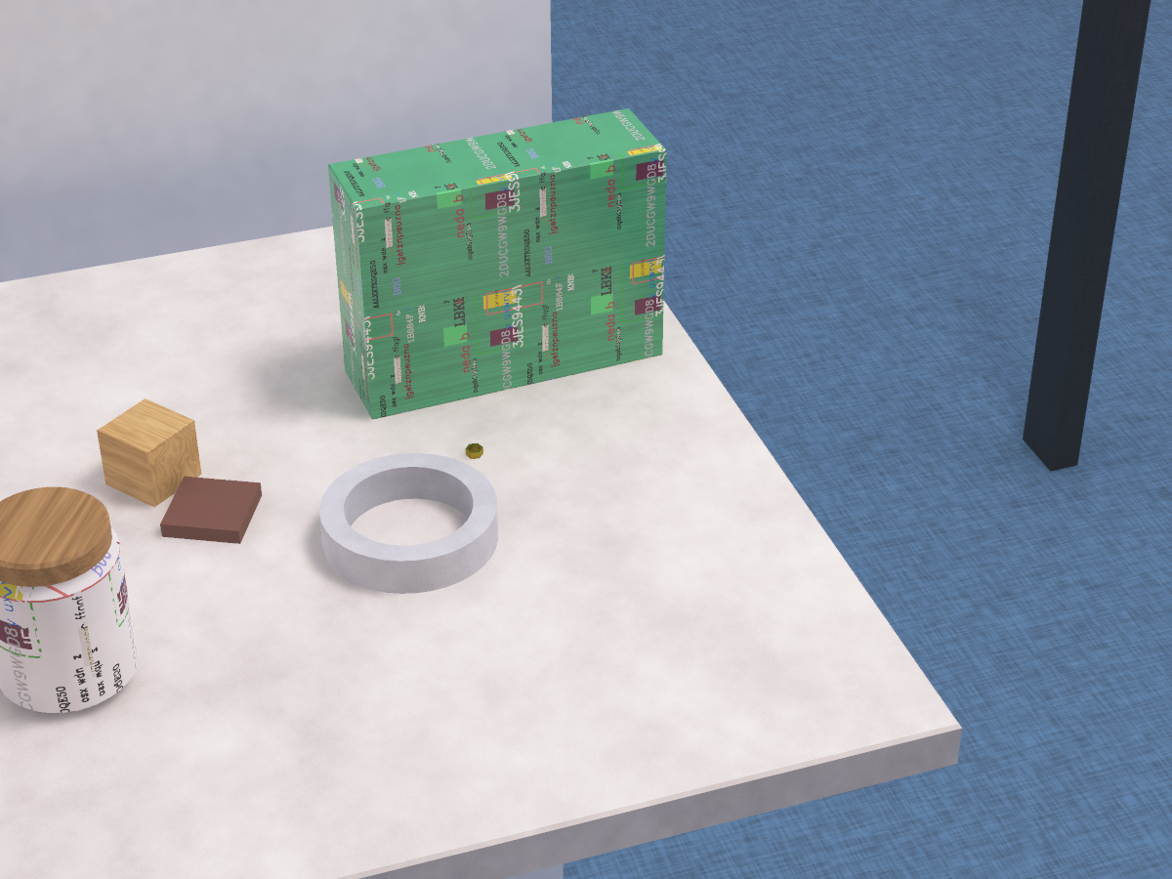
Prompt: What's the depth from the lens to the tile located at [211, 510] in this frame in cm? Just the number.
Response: 130

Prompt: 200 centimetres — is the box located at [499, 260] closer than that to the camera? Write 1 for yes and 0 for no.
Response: 1

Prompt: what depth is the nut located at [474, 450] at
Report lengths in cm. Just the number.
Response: 136

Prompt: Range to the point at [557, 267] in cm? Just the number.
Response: 138

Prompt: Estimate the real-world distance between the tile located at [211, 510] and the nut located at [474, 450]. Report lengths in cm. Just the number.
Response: 17

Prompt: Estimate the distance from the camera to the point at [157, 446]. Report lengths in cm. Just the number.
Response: 130

